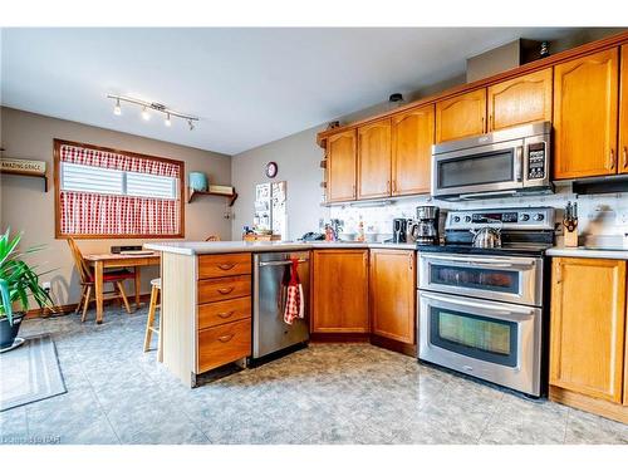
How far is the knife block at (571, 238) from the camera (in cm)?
199.6
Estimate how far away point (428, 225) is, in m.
2.584
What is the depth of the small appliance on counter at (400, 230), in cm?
292.6
